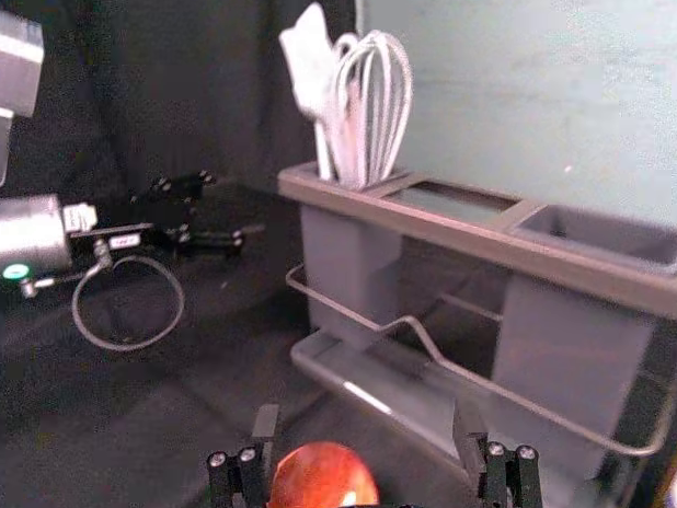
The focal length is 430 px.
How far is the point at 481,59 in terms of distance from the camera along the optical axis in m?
0.713

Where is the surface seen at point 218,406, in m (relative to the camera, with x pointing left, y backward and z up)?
(0.090, -0.323, -0.115)

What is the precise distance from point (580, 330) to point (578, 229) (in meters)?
0.055

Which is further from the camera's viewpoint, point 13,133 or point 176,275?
point 13,133

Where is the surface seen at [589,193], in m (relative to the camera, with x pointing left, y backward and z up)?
(-0.400, -0.683, 0.097)

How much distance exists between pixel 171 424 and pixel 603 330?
0.280 m

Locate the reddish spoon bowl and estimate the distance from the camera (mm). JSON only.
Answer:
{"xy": [323, 478], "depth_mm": 233}

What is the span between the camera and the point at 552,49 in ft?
2.098

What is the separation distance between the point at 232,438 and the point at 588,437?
21.8 cm

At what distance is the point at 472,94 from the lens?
74.5 cm

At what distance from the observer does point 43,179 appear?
680 millimetres

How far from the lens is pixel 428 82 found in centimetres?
78.8

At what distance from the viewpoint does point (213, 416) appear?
1.030ft

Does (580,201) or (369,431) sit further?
(580,201)

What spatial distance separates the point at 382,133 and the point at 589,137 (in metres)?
0.541

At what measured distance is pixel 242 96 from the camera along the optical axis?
80.4cm

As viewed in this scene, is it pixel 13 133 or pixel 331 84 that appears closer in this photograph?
pixel 331 84

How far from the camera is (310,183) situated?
0.268 metres
